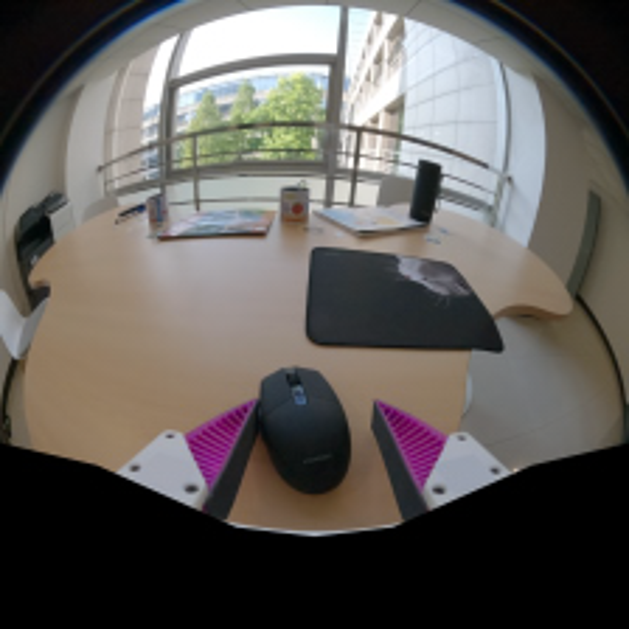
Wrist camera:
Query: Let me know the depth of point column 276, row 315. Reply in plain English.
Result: About 29.8 cm from the camera.
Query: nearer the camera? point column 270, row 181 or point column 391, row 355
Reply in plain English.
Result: Point column 391, row 355, it seems.
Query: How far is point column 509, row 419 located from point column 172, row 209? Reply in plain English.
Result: About 307.3 cm apart.
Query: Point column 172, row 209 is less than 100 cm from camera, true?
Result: Nope
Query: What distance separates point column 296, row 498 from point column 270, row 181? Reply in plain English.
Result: Roughly 200.2 cm.
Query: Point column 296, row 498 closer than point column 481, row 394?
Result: Yep
